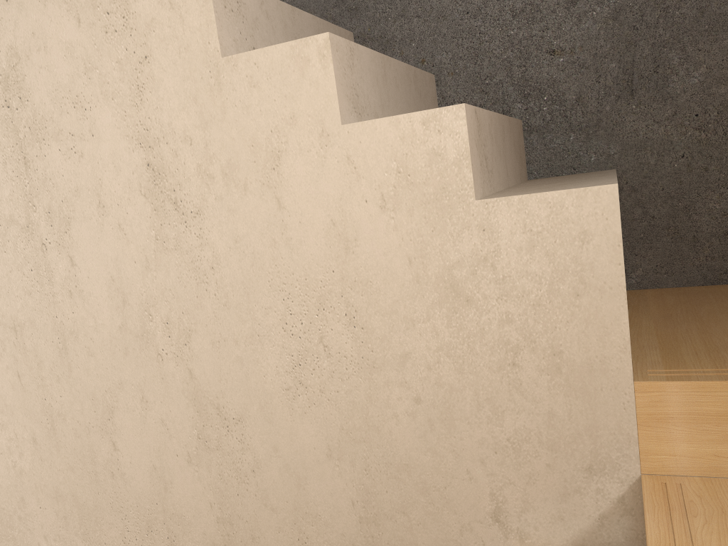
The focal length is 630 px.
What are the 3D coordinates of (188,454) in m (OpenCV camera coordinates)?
(-0.43, 0.45, 1.56)

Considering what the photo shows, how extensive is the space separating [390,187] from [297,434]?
60cm

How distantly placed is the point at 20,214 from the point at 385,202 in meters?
0.99

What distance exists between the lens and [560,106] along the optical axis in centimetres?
185

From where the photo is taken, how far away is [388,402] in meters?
1.33

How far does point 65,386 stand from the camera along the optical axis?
1672 mm

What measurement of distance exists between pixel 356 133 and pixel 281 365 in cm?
54

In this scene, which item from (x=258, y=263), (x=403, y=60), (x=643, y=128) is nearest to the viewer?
(x=258, y=263)

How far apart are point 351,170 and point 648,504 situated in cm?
81

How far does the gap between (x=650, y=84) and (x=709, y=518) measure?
1.21 meters

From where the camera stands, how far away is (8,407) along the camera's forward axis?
1768 millimetres

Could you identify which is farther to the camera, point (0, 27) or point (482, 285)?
point (0, 27)

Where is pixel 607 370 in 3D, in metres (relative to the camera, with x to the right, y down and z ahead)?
(0.45, 0.18, 1.16)

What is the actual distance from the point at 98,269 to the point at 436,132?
910mm

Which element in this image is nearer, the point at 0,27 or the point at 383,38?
the point at 0,27

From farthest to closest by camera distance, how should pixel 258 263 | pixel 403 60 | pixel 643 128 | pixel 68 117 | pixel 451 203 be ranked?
pixel 403 60 → pixel 643 128 → pixel 68 117 → pixel 258 263 → pixel 451 203

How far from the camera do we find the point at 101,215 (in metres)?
1.52

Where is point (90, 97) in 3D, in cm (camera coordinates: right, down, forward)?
(-64, -41, 147)

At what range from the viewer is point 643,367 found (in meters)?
1.21

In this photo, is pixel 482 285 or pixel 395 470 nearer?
pixel 482 285

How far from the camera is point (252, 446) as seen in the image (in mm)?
1485

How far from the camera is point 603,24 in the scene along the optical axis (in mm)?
1770

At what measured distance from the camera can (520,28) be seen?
185cm
